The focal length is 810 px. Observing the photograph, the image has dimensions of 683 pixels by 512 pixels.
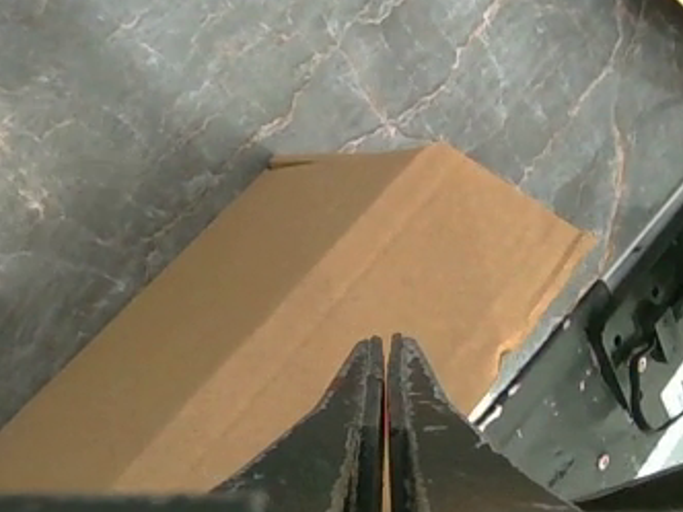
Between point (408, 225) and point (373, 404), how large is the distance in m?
0.09

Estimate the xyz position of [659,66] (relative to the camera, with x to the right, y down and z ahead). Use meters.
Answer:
(0.173, -0.103, 0.426)

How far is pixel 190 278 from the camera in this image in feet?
0.80

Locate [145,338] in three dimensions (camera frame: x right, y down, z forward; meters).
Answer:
(-0.054, 0.023, 0.228)

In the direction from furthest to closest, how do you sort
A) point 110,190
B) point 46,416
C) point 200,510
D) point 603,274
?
1. point 603,274
2. point 110,190
3. point 46,416
4. point 200,510

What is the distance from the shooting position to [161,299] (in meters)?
0.24

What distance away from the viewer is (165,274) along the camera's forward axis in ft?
0.87

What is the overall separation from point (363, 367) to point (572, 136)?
292mm

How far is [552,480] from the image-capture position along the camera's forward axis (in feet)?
1.29

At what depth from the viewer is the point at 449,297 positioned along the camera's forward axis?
18.6cm

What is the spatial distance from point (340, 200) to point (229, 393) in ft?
0.21

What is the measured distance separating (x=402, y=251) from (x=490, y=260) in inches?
0.83

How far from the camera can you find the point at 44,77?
9.46 inches

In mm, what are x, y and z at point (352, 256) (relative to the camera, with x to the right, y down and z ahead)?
(3, 0, 193)

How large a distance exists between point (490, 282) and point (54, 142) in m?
0.14

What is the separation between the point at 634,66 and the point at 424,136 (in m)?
0.15

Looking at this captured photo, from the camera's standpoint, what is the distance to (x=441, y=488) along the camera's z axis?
79 mm

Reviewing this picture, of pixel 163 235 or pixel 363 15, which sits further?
pixel 363 15

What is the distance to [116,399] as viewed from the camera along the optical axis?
207 millimetres

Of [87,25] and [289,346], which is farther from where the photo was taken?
[87,25]

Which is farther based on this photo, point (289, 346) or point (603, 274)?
point (603, 274)

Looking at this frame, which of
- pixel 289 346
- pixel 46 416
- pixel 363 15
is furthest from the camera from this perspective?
pixel 363 15

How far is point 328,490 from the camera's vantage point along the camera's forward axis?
7.9 cm
